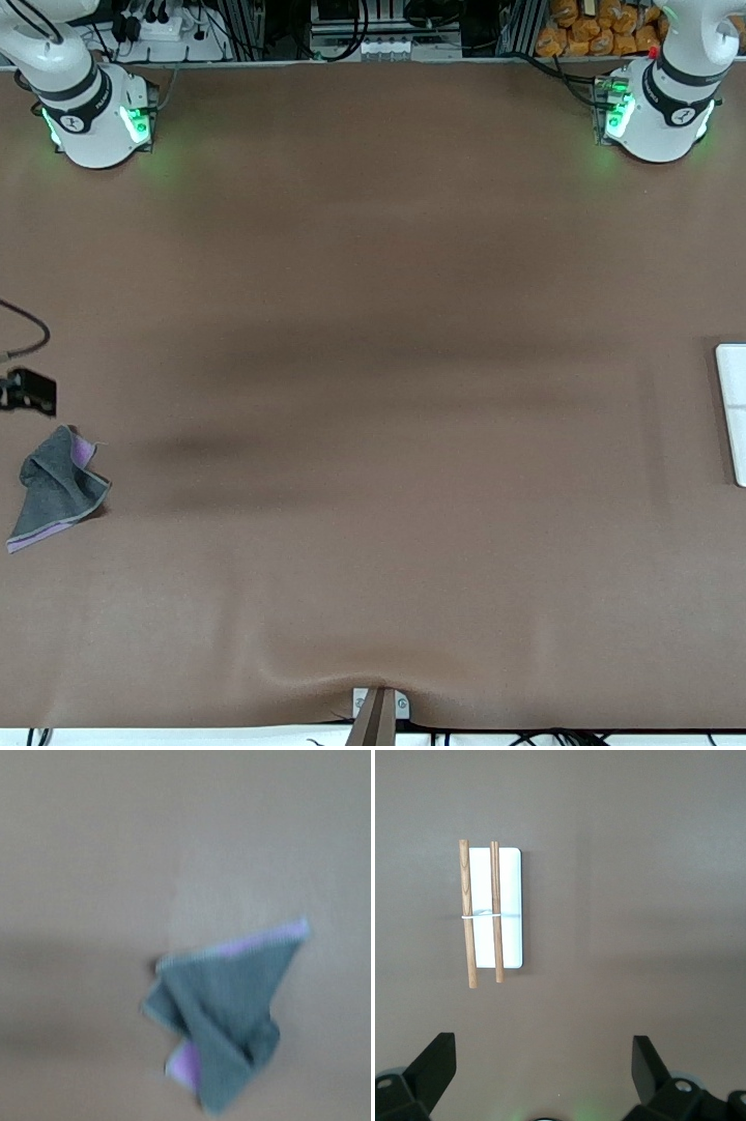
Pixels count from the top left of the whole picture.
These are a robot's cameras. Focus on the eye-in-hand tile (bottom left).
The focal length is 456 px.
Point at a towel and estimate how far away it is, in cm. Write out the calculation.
Pixel: (222, 1016)
Opposite edges: (150, 986), (274, 1021)
Apparent size = sqrt((274 - 150)^2 + (1021 - 986)^2) = 129 px
Real size ≈ 11.9 cm
Depth = focal length * real size / apparent size = 456 * 11.9 / 129 = 42.1 cm
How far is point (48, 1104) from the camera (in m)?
0.460
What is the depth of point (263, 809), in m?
0.415
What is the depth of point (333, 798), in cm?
41.0
